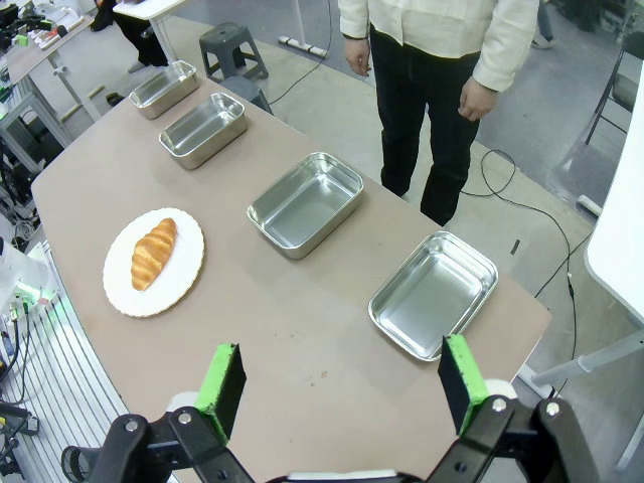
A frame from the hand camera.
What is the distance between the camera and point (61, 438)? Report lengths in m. 0.609 m
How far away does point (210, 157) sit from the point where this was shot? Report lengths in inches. 29.4 in
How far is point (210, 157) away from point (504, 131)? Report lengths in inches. 68.7 in
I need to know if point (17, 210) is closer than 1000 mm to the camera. nope
